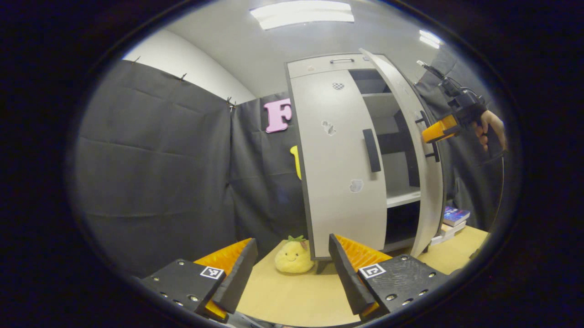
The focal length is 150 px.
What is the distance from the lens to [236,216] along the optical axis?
119.2 cm

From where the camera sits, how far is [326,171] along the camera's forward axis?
496 mm

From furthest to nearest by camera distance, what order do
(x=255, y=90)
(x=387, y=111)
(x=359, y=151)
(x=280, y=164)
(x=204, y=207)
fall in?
1. (x=255, y=90)
2. (x=280, y=164)
3. (x=204, y=207)
4. (x=387, y=111)
5. (x=359, y=151)

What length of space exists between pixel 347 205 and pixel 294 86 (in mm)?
592

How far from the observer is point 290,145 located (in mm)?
1149

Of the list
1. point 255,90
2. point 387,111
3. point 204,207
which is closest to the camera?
point 387,111

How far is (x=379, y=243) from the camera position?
0.414 metres

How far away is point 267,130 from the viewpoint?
3.935 ft

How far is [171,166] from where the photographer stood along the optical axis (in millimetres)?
660

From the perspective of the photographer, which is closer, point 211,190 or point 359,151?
point 359,151

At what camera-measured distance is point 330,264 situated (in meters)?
0.581

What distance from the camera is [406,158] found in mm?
643

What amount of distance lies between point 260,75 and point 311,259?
268.1 cm

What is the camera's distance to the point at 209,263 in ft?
0.259

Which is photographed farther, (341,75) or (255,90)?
(255,90)

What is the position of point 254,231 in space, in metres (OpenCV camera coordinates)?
(-0.328, 0.655, 1.175)

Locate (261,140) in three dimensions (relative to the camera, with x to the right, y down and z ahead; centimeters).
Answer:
(-24.9, -26.3, 119.5)

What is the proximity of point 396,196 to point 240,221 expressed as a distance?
4.000 feet

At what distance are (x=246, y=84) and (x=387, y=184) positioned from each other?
2642 mm

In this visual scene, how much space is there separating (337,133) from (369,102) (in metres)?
0.272

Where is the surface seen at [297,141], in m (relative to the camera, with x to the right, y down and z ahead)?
(0.026, -0.108, 0.534)

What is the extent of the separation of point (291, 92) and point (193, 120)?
768mm
